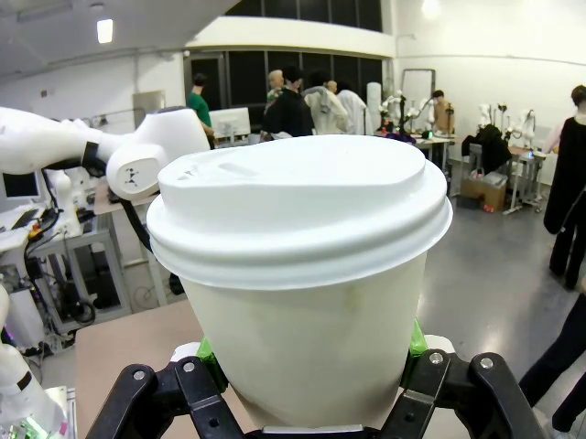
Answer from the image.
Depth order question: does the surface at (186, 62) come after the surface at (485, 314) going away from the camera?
yep
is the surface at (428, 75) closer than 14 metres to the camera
yep
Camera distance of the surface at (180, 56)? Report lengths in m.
5.63
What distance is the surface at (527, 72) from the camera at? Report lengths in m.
4.20
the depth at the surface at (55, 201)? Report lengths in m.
1.73
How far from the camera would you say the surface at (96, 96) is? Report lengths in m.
5.00
